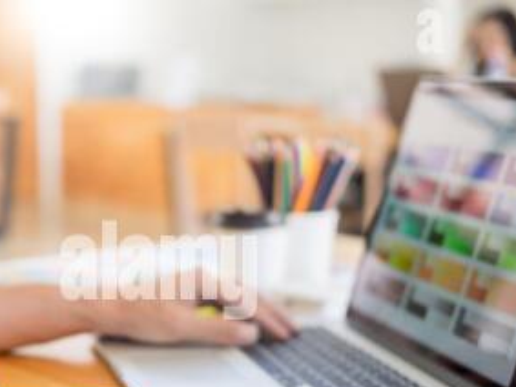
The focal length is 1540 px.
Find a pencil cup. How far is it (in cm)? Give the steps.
Pixel: (252, 249)
Edge pixels: (227, 212), (278, 287)
Size in pixels = sqrt((278 - 227)**2 + (287 - 212)**2) = 91 px
Real size ~ 8.8 cm
Depth = focal length * real size / size in pixels = 1540 * 8.8 / 91 = 148.9 cm
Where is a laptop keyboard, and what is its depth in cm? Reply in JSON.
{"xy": [334, 371], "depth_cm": 115.9}
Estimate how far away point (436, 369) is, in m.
1.138
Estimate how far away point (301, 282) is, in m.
1.512
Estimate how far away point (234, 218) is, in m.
1.486
